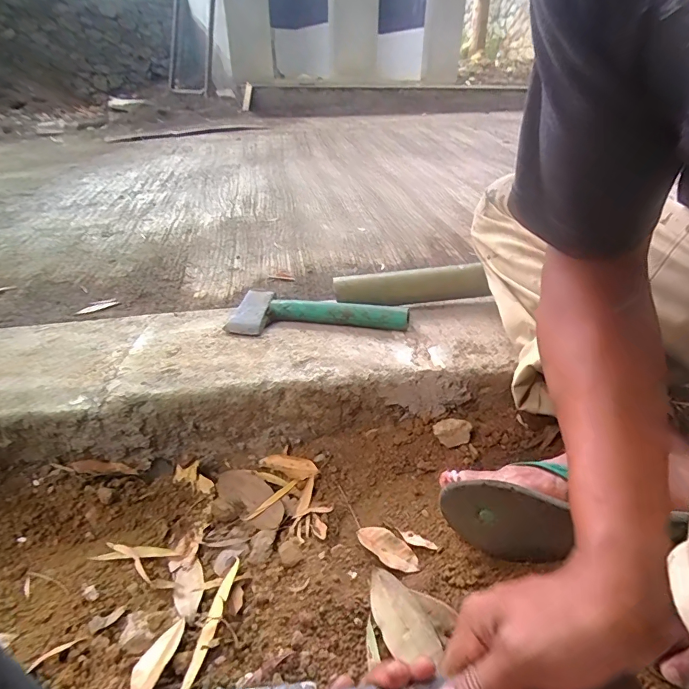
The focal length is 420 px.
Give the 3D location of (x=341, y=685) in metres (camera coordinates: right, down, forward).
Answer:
(-0.002, 0.208, 0.255)

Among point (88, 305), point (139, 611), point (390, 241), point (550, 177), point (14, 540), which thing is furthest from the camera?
point (390, 241)

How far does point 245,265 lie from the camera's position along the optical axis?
1.032 m

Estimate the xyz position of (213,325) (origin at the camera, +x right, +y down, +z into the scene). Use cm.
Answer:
(-20.4, -2.9, 64.9)

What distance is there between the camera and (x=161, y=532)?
471mm

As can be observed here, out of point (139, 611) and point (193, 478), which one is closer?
point (139, 611)

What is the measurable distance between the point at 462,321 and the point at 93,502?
543 millimetres

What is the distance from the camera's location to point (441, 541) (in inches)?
17.25

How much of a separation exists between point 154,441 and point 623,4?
22.42 inches

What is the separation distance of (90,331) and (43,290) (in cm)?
40.1

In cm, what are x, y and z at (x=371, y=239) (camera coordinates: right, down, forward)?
(7.6, -29.6, 117.8)

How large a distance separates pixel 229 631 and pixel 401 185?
1692 millimetres

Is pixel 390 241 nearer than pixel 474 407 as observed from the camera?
No

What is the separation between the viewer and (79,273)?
1013 millimetres

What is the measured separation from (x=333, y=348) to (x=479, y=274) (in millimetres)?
300

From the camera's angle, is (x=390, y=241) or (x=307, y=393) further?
(x=390, y=241)

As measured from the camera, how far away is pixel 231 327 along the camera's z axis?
2.027ft

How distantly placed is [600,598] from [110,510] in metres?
0.487

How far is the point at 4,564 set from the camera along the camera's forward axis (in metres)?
0.441

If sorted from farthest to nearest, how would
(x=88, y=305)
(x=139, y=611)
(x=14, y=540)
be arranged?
(x=88, y=305), (x=14, y=540), (x=139, y=611)

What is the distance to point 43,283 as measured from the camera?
97.0cm

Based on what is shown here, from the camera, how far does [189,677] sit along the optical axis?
0.339 m

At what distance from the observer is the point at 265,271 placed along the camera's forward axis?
100.2 centimetres
